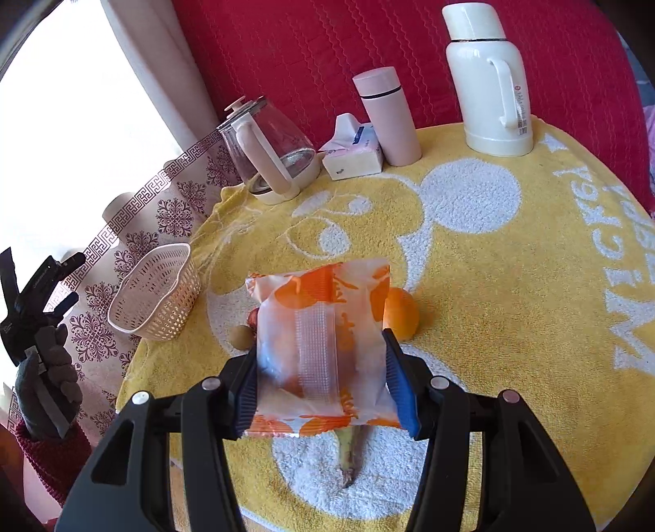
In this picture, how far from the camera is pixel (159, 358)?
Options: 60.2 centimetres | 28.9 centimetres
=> 28.9 centimetres
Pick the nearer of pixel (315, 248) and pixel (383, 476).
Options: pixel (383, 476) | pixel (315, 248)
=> pixel (383, 476)
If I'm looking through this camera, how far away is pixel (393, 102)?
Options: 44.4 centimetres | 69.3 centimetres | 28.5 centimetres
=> 28.5 centimetres
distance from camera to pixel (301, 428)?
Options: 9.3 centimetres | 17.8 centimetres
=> 9.3 centimetres
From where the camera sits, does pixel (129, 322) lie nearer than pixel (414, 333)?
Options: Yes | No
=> No
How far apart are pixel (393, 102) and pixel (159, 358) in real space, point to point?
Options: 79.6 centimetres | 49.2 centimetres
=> 49.2 centimetres
